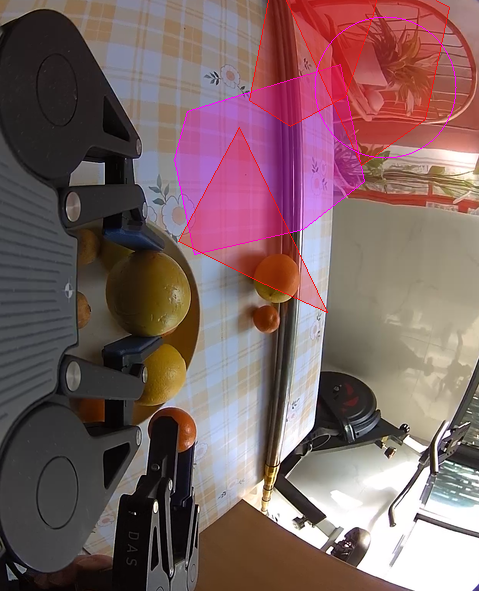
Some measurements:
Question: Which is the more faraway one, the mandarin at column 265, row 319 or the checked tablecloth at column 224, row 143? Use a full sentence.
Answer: Checking the mandarin at column 265, row 319 against the checked tablecloth at column 224, row 143, the farther from the camera turns out to be the mandarin.

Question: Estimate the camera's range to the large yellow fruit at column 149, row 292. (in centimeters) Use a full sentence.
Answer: The depth at the large yellow fruit at column 149, row 292 is 12.4 cm.

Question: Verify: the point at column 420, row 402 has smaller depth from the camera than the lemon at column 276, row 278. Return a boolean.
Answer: false

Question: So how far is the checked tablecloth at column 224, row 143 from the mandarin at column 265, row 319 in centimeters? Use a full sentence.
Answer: In the real scene, the checked tablecloth at column 224, row 143 and the mandarin at column 265, row 319 are separated by 21.7 cm, point to point.

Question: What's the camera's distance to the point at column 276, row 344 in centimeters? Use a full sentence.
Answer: The z-distance from the camera to the point at column 276, row 344 is 43.9 cm.

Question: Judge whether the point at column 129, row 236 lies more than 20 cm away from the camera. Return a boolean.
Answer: false

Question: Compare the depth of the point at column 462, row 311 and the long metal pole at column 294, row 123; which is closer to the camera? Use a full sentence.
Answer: Comparing the point at column 462, row 311 with the long metal pole at column 294, row 123, the nearer to the camera is the long metal pole at column 294, row 123.

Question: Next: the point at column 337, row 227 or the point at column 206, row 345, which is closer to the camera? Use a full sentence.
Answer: Of the point at column 337, row 227 and the point at column 206, row 345, the one in front from the camera's view is the point at column 206, row 345.

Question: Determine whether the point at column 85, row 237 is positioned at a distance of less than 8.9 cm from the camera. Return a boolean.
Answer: false

